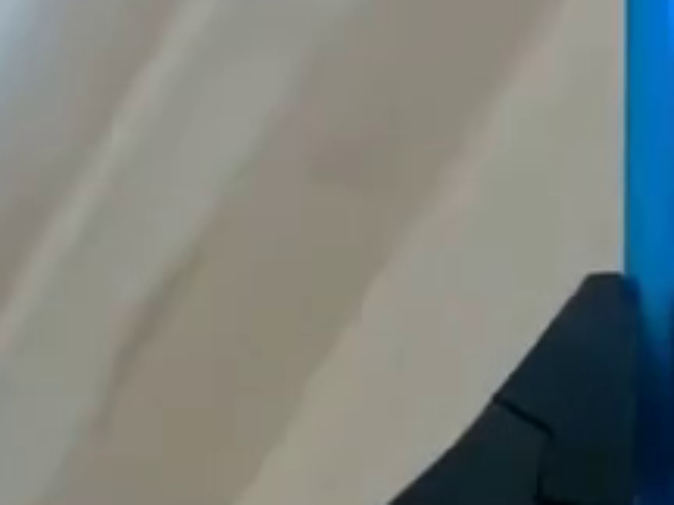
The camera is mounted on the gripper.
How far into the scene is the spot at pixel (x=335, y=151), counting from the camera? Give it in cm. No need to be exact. That's 24 cm.
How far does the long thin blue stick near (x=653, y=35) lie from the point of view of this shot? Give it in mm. I'd estimate 105 mm.
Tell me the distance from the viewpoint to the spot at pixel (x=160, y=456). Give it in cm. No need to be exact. Around 26 cm.
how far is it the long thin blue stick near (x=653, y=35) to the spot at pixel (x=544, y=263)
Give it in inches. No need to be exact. Straight line: 4 in.
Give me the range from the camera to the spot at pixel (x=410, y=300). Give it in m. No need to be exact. It's about 0.23 m away.
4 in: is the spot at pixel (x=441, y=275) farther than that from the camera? Yes
